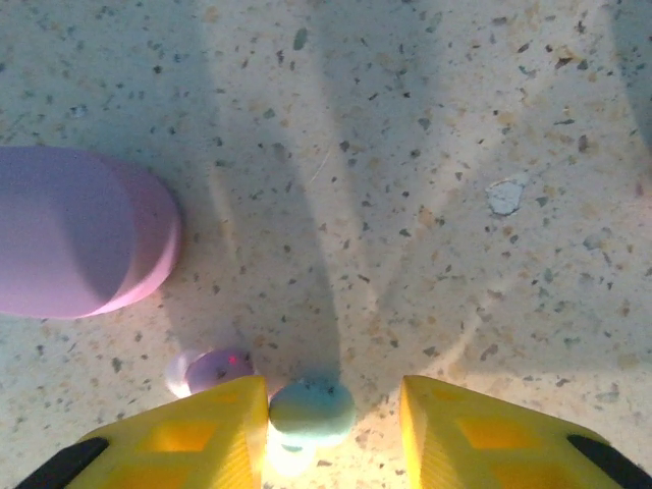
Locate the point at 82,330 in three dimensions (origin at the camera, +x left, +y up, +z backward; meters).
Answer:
(0.074, -0.025, -0.120)

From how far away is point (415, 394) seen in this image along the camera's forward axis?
0.260 ft

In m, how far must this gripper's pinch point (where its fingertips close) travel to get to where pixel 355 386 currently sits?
0.011

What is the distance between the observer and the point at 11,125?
121mm

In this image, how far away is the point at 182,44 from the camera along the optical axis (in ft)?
0.353

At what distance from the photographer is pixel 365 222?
0.100m

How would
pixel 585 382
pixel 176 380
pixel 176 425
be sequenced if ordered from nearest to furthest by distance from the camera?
1. pixel 176 425
2. pixel 585 382
3. pixel 176 380

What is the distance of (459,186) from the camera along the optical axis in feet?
0.310

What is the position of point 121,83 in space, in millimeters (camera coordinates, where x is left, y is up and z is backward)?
(58, 47, -112)

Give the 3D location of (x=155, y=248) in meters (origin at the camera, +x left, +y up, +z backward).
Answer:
(0.040, 0.000, -0.094)

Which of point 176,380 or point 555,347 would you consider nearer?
point 555,347

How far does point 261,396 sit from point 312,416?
0.013m

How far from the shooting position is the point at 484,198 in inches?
3.67

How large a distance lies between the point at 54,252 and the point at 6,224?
0.014 meters

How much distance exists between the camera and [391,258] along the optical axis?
9.9 centimetres

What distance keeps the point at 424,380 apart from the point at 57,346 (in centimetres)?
11.1

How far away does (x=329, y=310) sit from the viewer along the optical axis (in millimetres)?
103

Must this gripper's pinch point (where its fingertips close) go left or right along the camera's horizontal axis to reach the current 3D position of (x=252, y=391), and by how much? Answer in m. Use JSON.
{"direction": "left", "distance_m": 0.017}

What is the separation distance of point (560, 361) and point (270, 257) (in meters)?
0.074

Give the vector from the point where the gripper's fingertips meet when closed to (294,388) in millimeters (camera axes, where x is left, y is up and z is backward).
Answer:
(9, 1, -2)

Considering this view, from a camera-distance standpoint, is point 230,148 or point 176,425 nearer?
point 176,425

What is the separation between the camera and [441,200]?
95mm

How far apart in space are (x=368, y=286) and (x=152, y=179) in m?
0.061

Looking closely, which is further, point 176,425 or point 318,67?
point 318,67

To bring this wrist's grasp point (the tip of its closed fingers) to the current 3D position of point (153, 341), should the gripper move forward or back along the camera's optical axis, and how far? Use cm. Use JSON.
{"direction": "forward", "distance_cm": 2.2}

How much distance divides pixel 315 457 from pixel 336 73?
10.0cm

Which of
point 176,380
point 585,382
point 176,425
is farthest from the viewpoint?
point 176,380
